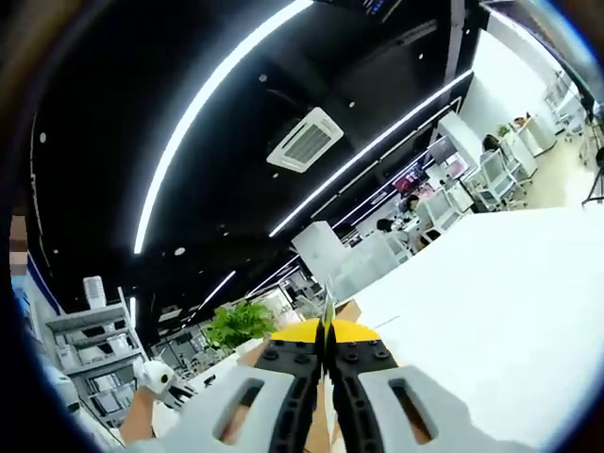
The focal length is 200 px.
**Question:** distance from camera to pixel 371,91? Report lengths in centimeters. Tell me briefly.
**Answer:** The z-distance from the camera to pixel 371,91 is 238 centimeters.

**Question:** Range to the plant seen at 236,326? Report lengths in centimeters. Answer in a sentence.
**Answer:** The camera sees the plant seen at 236,326 at a depth of 77 centimeters.

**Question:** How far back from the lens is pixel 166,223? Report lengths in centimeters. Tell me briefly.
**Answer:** By my estimate, pixel 166,223 is 226 centimeters from the camera.

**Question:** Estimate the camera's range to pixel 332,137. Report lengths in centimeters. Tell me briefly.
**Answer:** Along the camera's viewing axis, pixel 332,137 is 274 centimeters out.

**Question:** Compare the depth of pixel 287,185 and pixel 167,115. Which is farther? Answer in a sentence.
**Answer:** Of the two, pixel 287,185 and pixel 167,115, the farther is pixel 287,185.

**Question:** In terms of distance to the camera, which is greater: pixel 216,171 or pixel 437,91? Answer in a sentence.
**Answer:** Given pixel 216,171 and pixel 437,91, the farther one from the lens is pixel 437,91.

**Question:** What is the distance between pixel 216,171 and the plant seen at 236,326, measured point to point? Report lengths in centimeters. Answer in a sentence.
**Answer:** As the crow flies, pixel 216,171 to the plant seen at 236,326 is 211 centimeters.

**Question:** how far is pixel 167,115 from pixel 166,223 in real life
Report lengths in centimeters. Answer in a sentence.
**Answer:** Measured point to point, pixel 166,223 and pixel 167,115 are 168 centimeters apart.

